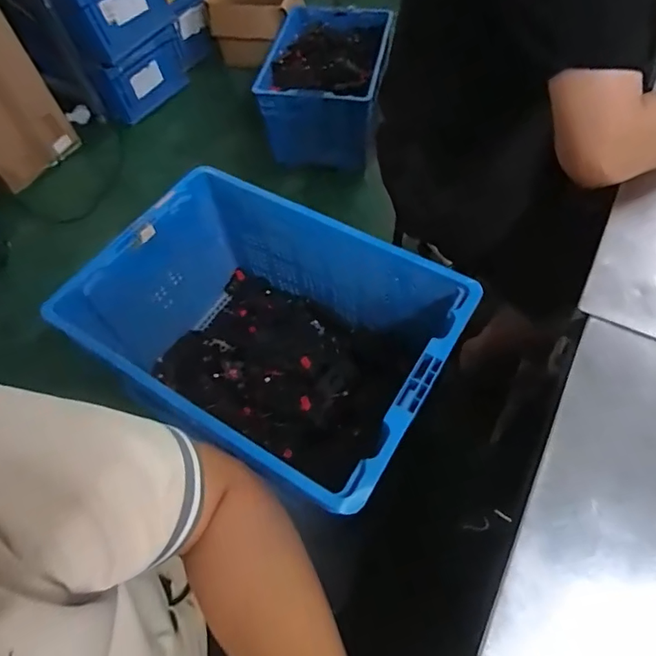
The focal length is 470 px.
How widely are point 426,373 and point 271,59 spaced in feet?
4.783

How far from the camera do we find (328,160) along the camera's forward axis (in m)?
1.583

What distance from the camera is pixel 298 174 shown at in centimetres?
165.3

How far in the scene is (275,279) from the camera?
3.334ft

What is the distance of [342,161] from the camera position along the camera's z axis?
5.172ft

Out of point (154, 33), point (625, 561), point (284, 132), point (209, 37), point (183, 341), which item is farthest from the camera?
point (209, 37)

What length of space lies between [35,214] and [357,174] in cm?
136.2

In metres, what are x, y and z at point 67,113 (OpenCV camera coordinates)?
(-1.136, -0.938, 2.055)

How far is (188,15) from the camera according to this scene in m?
2.017

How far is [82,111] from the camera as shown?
2.063 metres

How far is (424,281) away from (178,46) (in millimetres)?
1788

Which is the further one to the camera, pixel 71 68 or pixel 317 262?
pixel 71 68

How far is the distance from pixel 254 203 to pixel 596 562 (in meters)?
0.749

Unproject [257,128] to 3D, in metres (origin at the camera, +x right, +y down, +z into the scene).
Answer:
(-0.333, -0.944, 2.207)

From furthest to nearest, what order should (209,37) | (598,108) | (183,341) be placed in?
1. (209,37)
2. (183,341)
3. (598,108)

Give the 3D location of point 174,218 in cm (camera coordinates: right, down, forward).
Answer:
(-29.2, -21.0, 90.0)

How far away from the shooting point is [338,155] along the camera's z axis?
5.088 feet

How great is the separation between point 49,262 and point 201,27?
1.218 meters

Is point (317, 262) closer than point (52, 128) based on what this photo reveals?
Yes

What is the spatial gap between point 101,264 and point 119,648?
1.995ft

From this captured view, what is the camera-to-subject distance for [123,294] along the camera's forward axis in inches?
36.44

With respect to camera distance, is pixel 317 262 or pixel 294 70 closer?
pixel 317 262

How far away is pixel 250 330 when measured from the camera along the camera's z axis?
100.5 centimetres
